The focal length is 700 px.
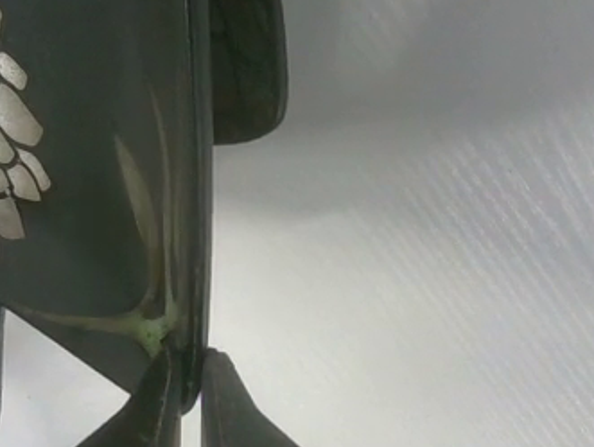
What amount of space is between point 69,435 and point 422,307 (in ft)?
0.91

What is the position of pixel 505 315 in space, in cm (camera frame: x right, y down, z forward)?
(5.1, 2.3, 18.1)

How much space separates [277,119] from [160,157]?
39 mm

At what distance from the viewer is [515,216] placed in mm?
163

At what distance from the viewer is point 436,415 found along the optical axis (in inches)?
8.57

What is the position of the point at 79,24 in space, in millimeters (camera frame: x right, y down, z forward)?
(-45, -42, 145)

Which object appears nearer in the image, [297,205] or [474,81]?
[474,81]

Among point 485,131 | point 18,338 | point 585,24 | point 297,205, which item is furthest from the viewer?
point 18,338

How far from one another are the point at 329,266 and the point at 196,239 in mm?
65

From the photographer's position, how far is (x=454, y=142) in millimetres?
159

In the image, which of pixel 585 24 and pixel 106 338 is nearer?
pixel 585 24

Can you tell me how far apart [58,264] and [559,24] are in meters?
0.12

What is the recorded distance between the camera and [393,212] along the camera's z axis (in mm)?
178

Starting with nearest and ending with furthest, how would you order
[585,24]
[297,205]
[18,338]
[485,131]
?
1. [585,24]
2. [485,131]
3. [297,205]
4. [18,338]

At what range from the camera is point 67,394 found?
0.35 metres

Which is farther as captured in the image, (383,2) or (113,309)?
(113,309)

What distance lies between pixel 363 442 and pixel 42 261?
0.13m

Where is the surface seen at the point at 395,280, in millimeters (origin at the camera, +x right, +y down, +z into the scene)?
(26, 16, 192)

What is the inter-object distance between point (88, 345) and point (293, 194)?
6.7cm

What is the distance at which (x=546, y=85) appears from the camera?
14.3 centimetres

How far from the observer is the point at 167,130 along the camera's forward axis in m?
0.14

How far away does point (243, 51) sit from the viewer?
16.3cm

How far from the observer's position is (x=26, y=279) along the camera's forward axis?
0.604ft
